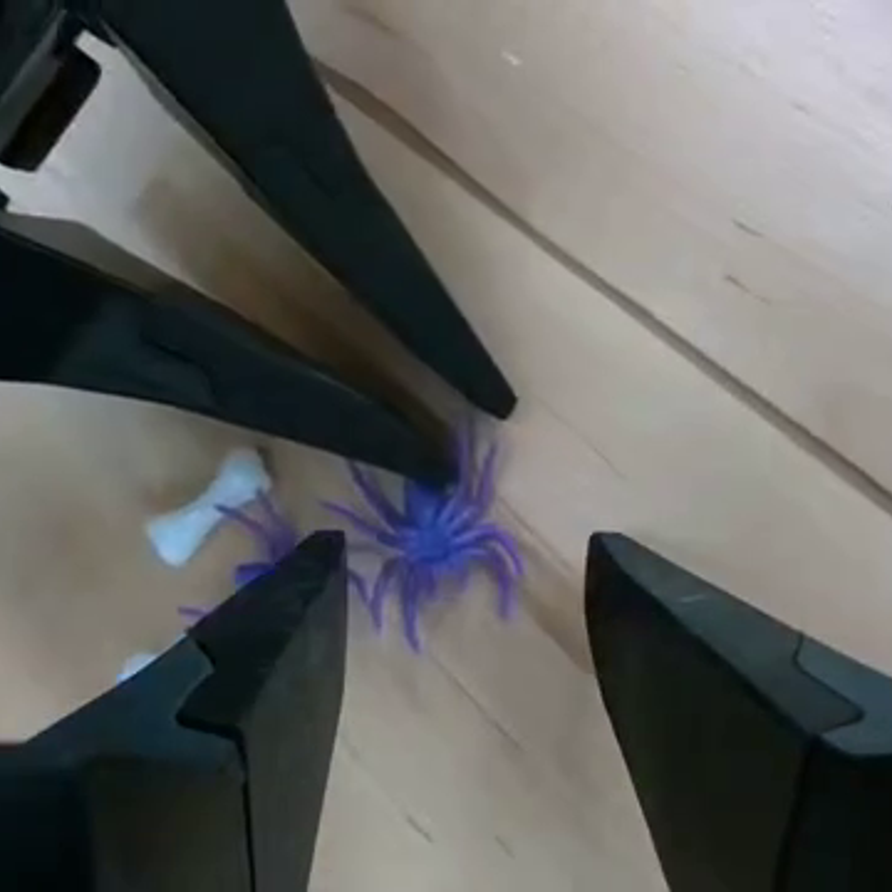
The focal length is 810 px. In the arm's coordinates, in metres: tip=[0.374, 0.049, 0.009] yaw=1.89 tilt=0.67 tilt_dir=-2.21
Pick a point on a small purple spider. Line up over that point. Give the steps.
Small purple spider: pixel (427, 536)
Going straight down, the gripper lands at: (515, 577)
Offset right in the image ≈ -0.014 m
Offset up in the image ≈ 0.007 m
Image right, in the arm's axes = (cos(yaw), sin(yaw)) = (cos(1.89), sin(1.89)) = (-0.314, 0.949)
Image up, in the arm's axes = (-sin(yaw), cos(yaw)) = (-0.949, -0.314)
Move = offset right × image right + offset up × image up = -0.014 × (-0.314, 0.949) + 0.007 × (-0.949, -0.314) = (-0.002, -0.015) m
Target = tip + move = (0.374, 0.049) + (-0.002, -0.015) = (0.372, 0.034) m
Length of the move = √((-0.002)² + (-0.015)²) = 0.015 m
Lined up before the move (within 0.02 m)? 0.015 < 0.02, so yes
